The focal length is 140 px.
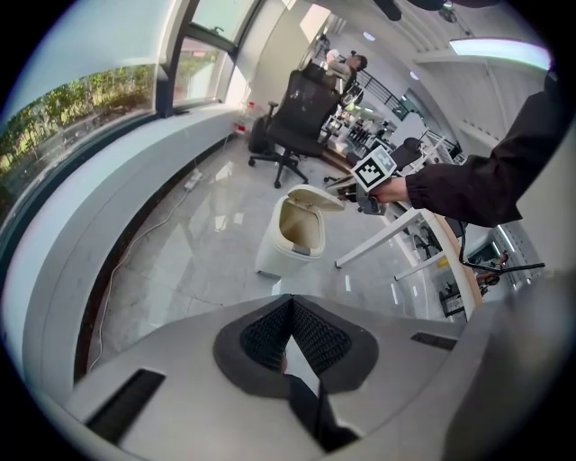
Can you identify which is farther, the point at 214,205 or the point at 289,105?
the point at 289,105

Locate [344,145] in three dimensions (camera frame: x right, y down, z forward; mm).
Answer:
(1403, -2126, 3025)

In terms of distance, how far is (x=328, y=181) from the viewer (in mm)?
1805

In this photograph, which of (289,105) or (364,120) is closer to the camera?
(289,105)

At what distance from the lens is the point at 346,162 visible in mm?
2408

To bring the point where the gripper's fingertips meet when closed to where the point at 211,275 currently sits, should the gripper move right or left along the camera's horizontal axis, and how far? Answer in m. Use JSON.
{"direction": "left", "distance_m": 0.402}

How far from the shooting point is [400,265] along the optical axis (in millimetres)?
1429

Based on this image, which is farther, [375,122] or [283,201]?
[375,122]

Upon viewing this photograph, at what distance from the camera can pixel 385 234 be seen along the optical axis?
2.278 feet

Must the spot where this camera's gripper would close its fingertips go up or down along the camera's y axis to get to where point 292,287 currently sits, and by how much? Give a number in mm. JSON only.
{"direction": "down", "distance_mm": 293}

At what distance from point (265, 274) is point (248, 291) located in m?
0.134

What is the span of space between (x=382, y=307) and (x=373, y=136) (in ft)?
16.780

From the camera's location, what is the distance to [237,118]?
1198 mm

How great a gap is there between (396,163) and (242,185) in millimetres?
1624

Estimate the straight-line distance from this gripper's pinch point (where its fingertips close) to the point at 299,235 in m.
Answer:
0.597

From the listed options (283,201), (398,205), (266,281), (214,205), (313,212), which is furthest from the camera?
(398,205)

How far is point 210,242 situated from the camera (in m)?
0.703

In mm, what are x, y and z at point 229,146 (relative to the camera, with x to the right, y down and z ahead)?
(-675, -925, 1321)

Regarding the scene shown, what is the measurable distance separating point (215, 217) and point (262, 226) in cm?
31.2

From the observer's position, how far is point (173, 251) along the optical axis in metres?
0.583

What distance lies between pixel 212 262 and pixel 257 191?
2.217 feet

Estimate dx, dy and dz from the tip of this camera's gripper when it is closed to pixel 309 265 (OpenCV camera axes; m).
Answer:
(0.127, 0.195, 0.788)

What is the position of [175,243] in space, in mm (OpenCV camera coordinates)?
(-615, 81, 607)

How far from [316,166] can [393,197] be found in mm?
1901

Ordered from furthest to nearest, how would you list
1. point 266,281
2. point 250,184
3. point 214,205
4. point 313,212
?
point 250,184, point 214,205, point 266,281, point 313,212

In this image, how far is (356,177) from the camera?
11.34 inches

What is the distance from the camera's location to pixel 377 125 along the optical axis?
3.496 m
